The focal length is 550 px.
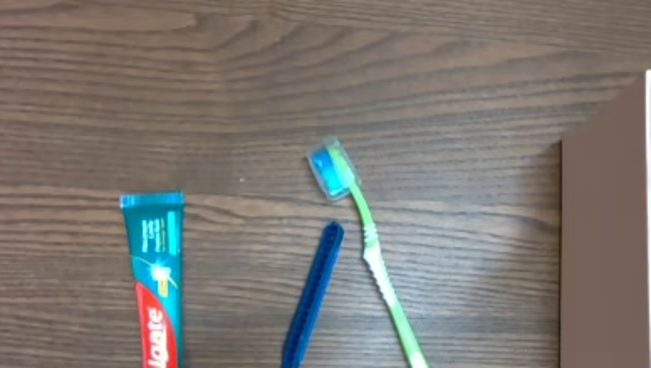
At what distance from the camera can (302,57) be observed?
1.226 feet

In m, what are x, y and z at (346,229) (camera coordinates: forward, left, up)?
(0.342, -0.014, -0.029)

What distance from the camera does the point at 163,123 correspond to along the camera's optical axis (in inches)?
14.17

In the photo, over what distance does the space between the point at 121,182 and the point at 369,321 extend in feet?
0.564

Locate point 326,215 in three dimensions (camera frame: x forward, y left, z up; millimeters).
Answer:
(344, -2, -20)

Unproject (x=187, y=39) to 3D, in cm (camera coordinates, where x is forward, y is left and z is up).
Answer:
(37.6, 8.7, 9.2)

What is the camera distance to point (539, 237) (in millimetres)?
341

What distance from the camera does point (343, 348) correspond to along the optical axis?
12.67 inches

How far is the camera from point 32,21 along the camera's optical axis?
14.89 inches

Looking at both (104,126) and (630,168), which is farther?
(104,126)

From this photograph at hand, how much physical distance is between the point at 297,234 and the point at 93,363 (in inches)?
5.32

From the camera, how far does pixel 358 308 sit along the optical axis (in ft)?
1.078

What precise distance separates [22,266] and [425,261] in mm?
235

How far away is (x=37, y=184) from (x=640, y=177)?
1.109 feet

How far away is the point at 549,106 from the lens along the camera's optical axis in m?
0.367

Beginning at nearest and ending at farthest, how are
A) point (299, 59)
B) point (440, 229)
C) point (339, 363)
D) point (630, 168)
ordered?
point (630, 168), point (339, 363), point (440, 229), point (299, 59)

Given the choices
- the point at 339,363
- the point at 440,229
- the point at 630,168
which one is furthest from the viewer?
the point at 440,229

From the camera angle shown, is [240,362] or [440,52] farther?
[440,52]

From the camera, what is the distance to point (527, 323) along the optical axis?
0.326 m

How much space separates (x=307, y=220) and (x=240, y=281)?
54mm

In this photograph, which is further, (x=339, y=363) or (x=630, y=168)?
(x=339, y=363)

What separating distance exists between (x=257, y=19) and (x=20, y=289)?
21.8cm

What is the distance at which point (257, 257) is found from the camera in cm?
33.7
